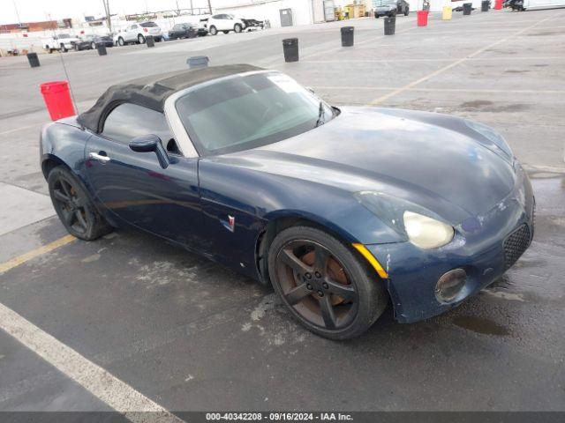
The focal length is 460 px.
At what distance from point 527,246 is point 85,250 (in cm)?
353

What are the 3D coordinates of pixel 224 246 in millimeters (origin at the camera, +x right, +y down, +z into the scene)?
(-369, 223, 2912)

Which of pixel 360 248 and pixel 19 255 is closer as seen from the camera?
pixel 360 248

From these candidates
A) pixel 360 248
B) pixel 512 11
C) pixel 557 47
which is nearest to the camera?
pixel 360 248

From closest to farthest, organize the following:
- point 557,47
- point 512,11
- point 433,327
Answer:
point 433,327 → point 557,47 → point 512,11

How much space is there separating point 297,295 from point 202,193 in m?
0.87

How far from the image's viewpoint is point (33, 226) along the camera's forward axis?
189 inches

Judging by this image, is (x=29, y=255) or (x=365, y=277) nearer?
(x=365, y=277)

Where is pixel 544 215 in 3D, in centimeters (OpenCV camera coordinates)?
(215, 3, 375)

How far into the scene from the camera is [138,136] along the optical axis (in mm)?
3396

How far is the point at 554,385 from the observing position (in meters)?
2.14

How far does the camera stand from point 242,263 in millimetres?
2887

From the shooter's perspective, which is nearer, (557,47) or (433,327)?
(433,327)

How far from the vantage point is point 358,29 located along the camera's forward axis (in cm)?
2588

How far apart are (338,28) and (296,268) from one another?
28.0m

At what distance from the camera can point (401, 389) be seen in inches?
87.9

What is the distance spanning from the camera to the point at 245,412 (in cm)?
222

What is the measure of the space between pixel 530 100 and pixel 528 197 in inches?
232

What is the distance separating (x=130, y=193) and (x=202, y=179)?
897 millimetres

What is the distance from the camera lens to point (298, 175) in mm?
2547

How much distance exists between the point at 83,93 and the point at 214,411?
1381 cm

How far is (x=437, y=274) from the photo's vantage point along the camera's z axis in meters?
2.17

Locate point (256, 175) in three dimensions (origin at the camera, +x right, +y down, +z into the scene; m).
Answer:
(-0.15, -0.21, 2.65)
